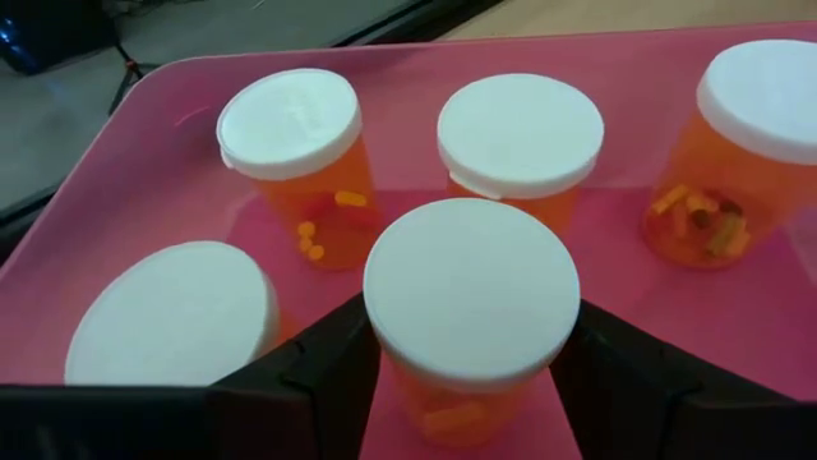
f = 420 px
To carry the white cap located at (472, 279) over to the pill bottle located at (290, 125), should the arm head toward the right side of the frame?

no

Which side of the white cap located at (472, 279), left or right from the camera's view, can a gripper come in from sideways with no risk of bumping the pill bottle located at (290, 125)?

right

